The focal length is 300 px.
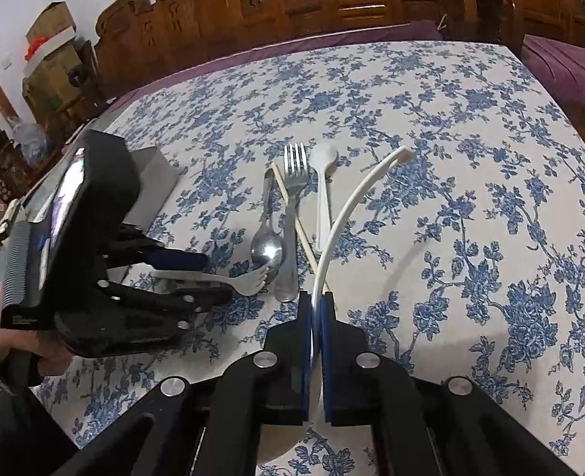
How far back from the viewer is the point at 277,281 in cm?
24.0

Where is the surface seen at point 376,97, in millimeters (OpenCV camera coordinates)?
(117, -200, 374)

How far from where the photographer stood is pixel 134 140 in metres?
0.564

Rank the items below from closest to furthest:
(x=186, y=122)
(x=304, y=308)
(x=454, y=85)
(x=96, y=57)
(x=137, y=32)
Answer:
(x=304, y=308) → (x=454, y=85) → (x=186, y=122) → (x=137, y=32) → (x=96, y=57)

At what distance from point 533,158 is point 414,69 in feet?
0.888

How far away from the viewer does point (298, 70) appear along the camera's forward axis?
51.2 cm

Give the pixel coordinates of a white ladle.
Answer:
[356,198]

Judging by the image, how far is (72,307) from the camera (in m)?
0.127

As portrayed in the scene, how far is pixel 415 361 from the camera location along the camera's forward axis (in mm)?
169

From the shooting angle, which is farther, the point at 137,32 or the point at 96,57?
the point at 96,57

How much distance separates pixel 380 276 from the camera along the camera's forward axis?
21.6 centimetres

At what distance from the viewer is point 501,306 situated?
0.167 metres

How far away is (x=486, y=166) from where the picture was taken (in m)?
0.244

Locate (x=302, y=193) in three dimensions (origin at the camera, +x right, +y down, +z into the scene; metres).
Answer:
(0.010, -0.045, 0.295)

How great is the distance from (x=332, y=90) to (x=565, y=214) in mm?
370

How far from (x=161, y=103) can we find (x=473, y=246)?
2.534 ft

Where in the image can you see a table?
[484,192]

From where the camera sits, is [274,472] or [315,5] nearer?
[274,472]

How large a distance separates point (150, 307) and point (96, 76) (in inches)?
86.51
